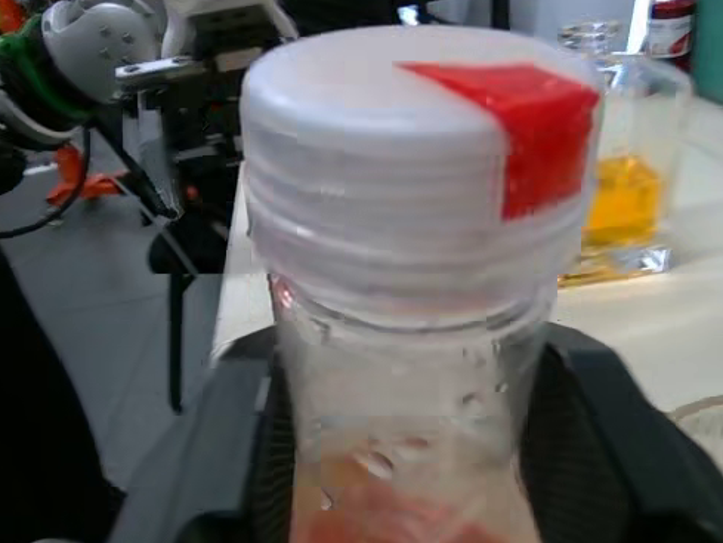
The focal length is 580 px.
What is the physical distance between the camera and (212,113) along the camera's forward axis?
247 millimetres

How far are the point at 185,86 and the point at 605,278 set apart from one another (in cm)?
25.9

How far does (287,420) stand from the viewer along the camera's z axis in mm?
75

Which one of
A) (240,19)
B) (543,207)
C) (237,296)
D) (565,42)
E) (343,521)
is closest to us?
(543,207)

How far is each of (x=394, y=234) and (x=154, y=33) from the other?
0.317m

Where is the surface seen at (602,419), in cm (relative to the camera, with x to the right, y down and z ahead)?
(2.7, 1.7, 6.5)

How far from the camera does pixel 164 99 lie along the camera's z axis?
238 mm

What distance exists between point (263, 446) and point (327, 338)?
1.4cm

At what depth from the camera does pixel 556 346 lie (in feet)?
0.246

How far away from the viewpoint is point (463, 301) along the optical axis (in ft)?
0.199

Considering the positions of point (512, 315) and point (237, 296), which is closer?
point (512, 315)

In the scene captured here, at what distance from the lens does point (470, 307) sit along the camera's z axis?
61 millimetres

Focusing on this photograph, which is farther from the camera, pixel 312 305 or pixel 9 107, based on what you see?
pixel 9 107

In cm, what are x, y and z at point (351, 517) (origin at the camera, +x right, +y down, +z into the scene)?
(-0.1, 3.6, 8.3)

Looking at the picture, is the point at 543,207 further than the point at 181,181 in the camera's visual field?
No

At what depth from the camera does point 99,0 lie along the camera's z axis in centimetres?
31.5

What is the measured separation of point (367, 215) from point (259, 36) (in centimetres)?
21.2

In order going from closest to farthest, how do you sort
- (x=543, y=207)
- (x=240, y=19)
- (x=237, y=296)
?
(x=543, y=207)
(x=240, y=19)
(x=237, y=296)

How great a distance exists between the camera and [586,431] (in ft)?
0.215

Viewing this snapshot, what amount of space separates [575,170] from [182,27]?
217 mm

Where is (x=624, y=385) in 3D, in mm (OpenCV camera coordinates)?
(32, 14, 70)

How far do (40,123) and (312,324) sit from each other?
0.346 m

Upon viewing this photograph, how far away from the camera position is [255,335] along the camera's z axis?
0.260ft
